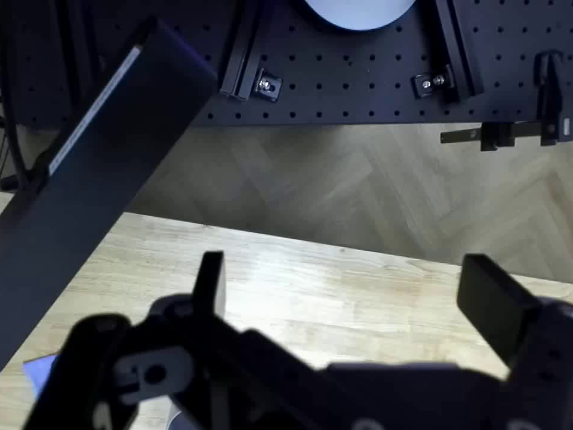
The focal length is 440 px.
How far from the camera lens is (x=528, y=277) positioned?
2.706ft

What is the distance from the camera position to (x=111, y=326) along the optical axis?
0.105 m

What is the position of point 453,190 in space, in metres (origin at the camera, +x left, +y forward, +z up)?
(-0.570, 1.531, 0.082)

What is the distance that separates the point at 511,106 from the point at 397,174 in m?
0.789

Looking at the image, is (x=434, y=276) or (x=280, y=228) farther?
(x=280, y=228)

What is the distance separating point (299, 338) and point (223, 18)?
0.526 m

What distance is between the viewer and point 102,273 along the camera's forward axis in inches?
26.64

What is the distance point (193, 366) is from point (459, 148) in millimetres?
1548

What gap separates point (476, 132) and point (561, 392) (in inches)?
28.38

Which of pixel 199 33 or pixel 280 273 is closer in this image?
pixel 199 33

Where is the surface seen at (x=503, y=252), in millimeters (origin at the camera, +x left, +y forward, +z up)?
(-769, 1602, -133)

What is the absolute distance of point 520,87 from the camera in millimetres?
698

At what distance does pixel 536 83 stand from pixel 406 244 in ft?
2.926

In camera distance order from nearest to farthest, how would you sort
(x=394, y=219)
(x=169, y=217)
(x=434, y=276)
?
1. (x=434, y=276)
2. (x=169, y=217)
3. (x=394, y=219)

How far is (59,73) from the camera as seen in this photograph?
60.0cm

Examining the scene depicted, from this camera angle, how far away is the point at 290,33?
0.648 metres

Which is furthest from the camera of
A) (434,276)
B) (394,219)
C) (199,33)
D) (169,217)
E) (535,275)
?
(535,275)

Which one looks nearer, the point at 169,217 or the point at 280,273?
the point at 280,273

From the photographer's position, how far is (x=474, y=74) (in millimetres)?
661

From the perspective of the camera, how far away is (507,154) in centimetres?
154.7

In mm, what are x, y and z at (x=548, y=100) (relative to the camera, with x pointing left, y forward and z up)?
(-391, 682, 172)

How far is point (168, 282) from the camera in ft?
2.290

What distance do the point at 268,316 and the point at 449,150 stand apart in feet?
3.401
